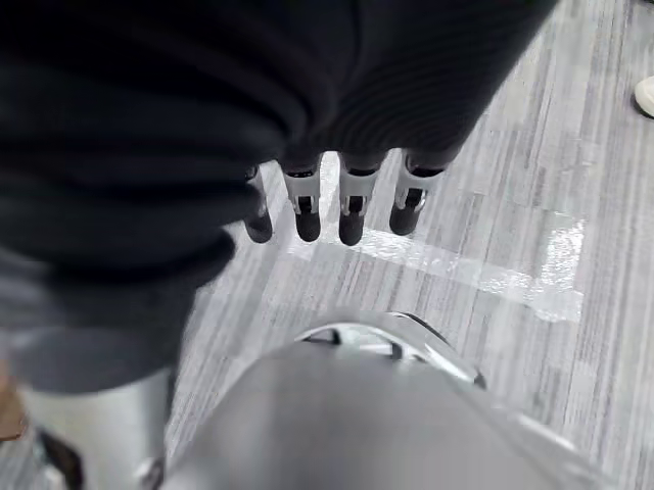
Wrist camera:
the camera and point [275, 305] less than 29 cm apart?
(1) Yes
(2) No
(2)
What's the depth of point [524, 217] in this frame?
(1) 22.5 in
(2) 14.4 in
(1)
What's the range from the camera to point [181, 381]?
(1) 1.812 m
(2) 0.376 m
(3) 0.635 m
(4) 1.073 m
(3)
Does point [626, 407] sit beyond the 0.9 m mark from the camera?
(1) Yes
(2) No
(2)
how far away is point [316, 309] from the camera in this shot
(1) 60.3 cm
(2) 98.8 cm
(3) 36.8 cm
(1)
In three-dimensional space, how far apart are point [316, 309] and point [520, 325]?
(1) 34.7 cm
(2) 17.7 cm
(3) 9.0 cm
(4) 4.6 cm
(1)
